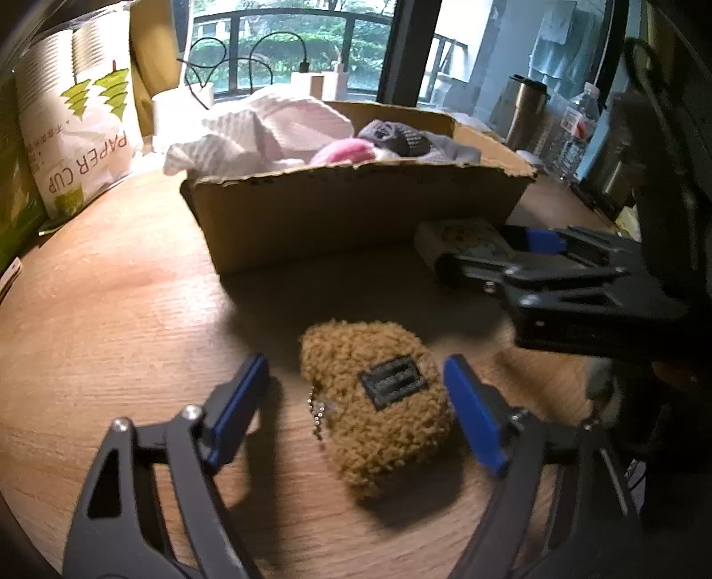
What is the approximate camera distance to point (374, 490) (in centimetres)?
7.8

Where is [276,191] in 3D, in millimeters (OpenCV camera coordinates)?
(-35, -44, 115)

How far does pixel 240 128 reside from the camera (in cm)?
10.4

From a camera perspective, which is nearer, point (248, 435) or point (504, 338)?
point (248, 435)

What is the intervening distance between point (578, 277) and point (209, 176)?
167 millimetres

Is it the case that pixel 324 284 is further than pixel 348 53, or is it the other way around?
pixel 348 53

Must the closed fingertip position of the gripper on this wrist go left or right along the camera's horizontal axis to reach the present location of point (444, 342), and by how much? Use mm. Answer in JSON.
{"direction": "right", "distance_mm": 52}

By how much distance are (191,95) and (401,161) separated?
32.8 centimetres

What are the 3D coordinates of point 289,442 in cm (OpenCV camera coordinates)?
(-2.8, 6.7, 10.2)

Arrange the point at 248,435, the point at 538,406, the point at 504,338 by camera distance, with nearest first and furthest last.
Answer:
the point at 248,435, the point at 538,406, the point at 504,338

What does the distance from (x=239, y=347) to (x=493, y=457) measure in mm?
120

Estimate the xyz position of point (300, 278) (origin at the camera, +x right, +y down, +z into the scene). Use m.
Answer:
(-0.032, -0.006, 0.161)

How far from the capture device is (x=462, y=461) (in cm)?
10.4

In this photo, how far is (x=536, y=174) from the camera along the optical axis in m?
0.181

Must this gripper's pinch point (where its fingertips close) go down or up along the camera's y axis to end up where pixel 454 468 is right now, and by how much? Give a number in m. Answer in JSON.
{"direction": "down", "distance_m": 0.050}

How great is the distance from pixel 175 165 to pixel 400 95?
1.779 ft

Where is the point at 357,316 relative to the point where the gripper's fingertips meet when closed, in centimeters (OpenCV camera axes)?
(0.2, -1.9, 1.9)

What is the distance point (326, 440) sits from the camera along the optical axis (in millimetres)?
106

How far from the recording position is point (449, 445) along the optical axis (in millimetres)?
109

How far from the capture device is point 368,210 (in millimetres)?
150

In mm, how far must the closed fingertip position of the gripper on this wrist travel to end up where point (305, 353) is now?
30

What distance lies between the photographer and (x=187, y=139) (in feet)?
0.312

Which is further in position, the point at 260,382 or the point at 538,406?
the point at 538,406

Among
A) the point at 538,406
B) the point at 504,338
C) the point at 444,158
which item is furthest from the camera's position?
the point at 444,158

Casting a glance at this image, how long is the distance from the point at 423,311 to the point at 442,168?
0.084m

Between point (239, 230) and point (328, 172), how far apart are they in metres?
0.054

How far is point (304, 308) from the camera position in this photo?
0.148m
